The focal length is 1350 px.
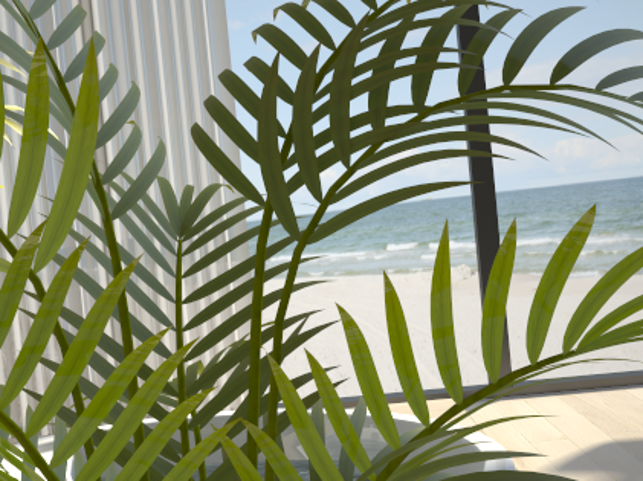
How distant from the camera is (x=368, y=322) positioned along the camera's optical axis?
15.2 meters

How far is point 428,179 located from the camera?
15143 millimetres

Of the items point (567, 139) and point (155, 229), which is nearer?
point (155, 229)

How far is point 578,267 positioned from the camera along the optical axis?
1516 centimetres

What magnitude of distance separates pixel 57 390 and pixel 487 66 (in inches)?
565

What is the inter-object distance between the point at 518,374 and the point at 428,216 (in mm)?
14184

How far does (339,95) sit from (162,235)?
1.01 feet

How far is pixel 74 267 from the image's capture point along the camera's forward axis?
892 mm

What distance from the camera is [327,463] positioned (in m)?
1.10

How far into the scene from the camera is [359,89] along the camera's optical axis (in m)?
1.15

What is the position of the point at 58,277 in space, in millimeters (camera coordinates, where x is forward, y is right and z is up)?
(896, -176, -25)

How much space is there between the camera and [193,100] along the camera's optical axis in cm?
461

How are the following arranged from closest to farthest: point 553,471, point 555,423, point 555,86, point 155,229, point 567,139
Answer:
1. point 555,86
2. point 155,229
3. point 553,471
4. point 555,423
5. point 567,139

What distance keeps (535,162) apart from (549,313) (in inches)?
562

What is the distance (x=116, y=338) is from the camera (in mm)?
4699

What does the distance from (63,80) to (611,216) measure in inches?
562

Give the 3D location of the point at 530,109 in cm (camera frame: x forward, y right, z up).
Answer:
(105, 16, 10)

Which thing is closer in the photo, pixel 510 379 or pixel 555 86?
pixel 510 379

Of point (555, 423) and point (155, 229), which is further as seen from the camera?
point (555, 423)

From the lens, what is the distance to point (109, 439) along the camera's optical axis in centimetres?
100

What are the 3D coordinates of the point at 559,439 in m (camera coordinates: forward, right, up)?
(4.22, 0.71, -0.60)

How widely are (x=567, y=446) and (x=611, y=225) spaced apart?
1124 centimetres

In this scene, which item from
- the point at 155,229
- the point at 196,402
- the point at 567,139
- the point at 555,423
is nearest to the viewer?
the point at 196,402
